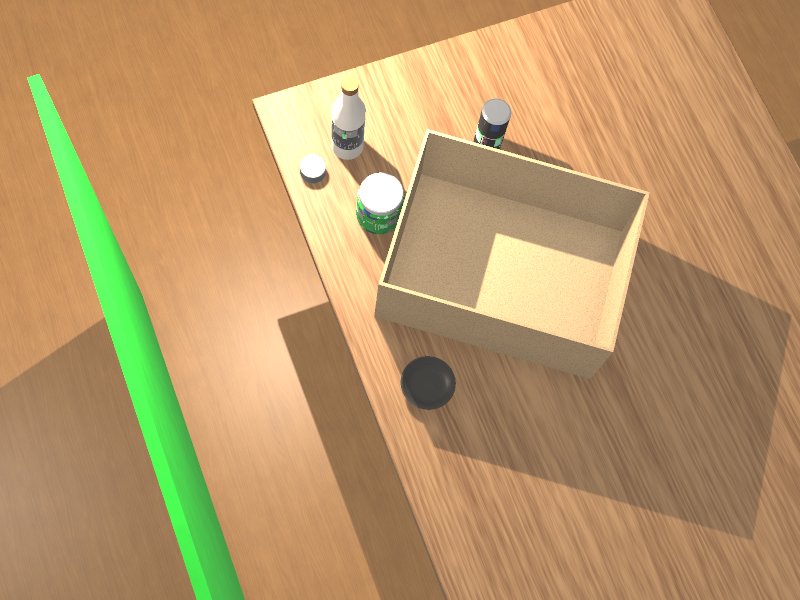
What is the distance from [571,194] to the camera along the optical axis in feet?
6.582

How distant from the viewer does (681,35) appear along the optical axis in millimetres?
2238

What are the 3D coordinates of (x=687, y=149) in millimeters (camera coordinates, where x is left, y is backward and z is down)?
(-553, -2155, -289)

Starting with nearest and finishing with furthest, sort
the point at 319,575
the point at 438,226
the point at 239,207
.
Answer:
the point at 438,226 → the point at 319,575 → the point at 239,207

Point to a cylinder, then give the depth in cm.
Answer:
(313, 168), 206.4 cm

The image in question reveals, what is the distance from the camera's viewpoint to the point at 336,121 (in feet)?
6.493

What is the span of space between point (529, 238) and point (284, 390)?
952 mm

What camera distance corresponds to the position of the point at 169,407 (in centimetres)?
224.0

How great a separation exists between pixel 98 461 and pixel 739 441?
4.981 ft

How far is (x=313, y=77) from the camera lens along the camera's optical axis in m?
3.079

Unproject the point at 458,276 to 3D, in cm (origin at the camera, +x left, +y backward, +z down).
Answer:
(-10.6, -203.7, -4.3)

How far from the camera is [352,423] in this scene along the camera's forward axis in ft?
9.090

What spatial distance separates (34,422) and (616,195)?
155.4 cm

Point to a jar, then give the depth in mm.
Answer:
(379, 203), 1970 mm

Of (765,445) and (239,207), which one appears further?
(239,207)

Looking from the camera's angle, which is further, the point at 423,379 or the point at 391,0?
the point at 391,0

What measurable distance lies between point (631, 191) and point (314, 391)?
1.132 meters

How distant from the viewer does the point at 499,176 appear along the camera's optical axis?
2.019 meters

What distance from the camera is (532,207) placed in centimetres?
209.1
